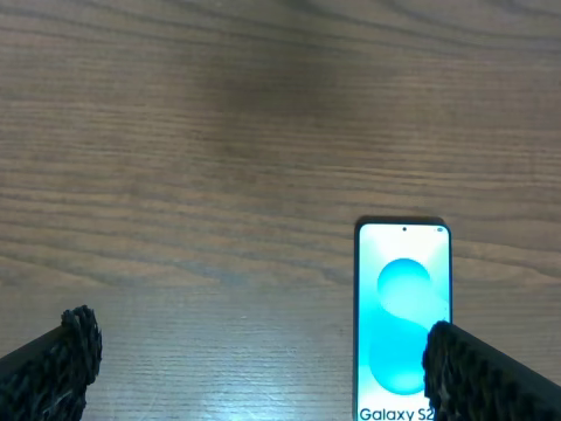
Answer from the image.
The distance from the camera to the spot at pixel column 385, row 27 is 321 mm.
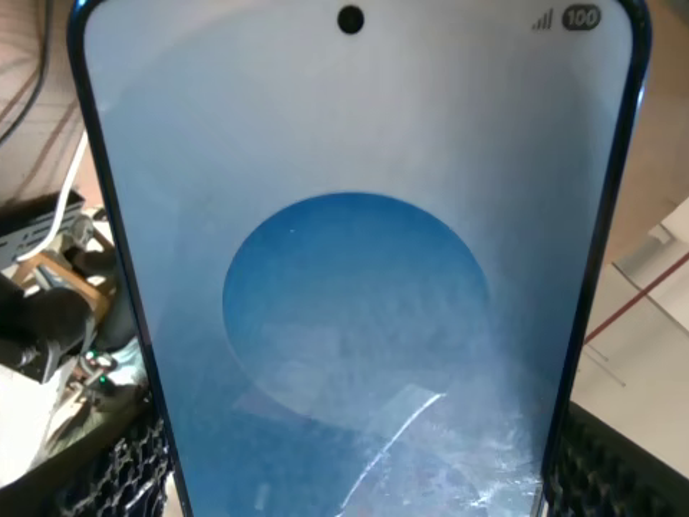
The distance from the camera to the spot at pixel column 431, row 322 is 78 mm.
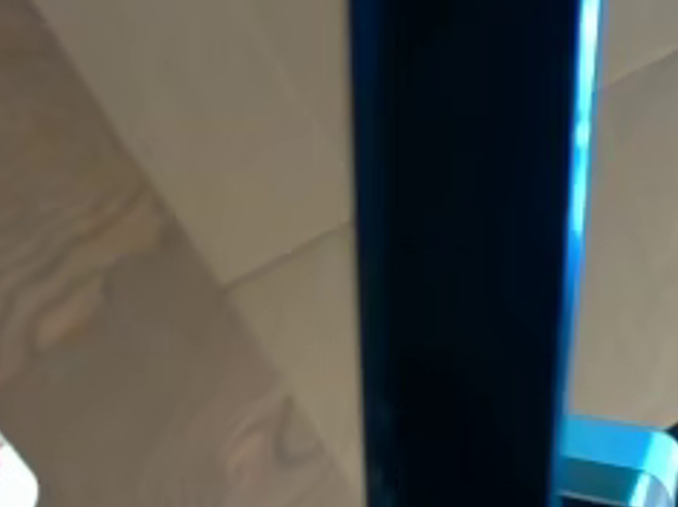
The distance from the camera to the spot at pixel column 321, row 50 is 833 mm.
